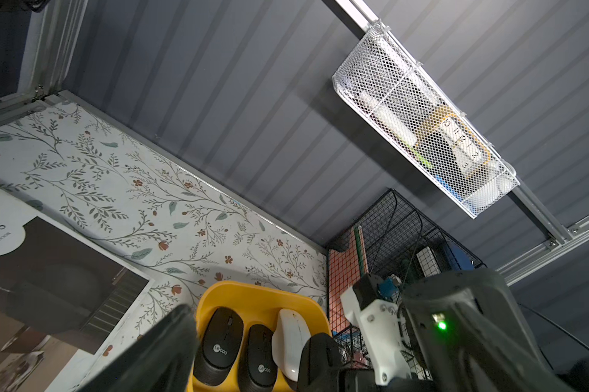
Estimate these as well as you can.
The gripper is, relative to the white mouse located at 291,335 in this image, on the right.
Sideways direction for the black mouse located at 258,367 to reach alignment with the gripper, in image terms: right.
